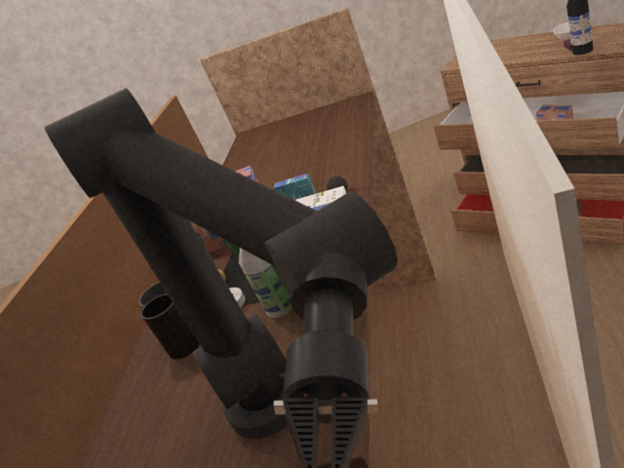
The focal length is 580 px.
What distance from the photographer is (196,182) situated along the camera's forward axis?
0.700 meters

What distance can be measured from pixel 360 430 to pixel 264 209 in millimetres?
270

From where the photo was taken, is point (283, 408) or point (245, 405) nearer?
point (283, 408)

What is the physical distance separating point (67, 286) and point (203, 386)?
0.497 meters

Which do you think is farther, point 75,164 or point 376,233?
point 75,164

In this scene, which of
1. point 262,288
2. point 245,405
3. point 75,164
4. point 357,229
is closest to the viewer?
point 357,229

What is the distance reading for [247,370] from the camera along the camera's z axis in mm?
897

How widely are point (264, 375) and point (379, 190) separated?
1503mm

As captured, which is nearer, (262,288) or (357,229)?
(357,229)

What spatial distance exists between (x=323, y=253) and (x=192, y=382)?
24.51 inches

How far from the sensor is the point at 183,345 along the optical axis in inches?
46.89

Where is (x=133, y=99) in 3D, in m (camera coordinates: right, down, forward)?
(-0.230, -0.173, 0.767)

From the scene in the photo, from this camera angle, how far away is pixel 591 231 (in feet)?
7.577

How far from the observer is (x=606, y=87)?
7.106 feet

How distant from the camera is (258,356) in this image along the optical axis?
0.900 m

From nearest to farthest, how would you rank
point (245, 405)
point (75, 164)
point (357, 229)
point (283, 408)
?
point (283, 408) → point (357, 229) → point (75, 164) → point (245, 405)

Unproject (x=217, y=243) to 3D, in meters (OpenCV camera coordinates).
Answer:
(-0.242, 0.024, 1.518)

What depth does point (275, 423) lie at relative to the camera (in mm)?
931

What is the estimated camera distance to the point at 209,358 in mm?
899

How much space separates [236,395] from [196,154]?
38.6 cm

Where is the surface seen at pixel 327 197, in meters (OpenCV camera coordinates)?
(0.037, -0.089, 1.412)

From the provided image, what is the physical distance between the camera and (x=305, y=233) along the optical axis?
0.629m

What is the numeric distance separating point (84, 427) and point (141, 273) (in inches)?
19.08
